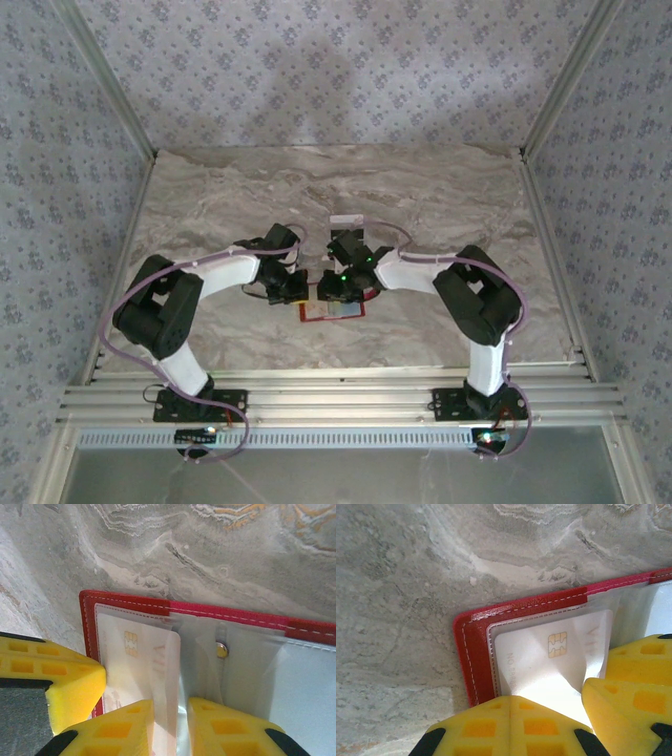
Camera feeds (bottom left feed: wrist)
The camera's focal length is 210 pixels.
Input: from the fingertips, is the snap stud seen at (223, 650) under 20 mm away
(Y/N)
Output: N.
